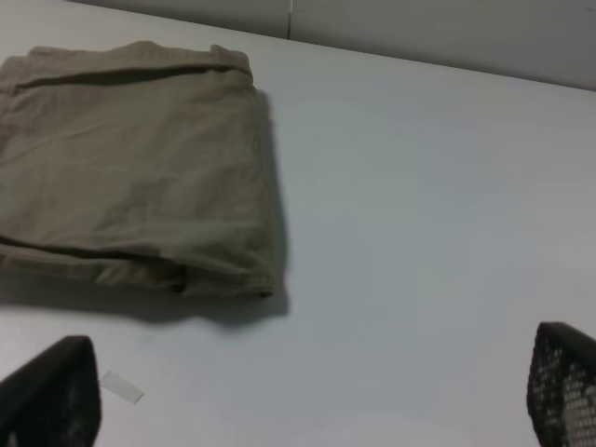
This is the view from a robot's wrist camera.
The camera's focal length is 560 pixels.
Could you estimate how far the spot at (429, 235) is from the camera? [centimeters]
around 46.8 centimeters
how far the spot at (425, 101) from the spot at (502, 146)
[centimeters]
around 9.3 centimeters
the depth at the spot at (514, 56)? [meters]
around 0.635 meters
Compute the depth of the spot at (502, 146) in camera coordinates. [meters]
around 0.557 meters
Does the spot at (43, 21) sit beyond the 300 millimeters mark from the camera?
yes
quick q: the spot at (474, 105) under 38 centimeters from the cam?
no
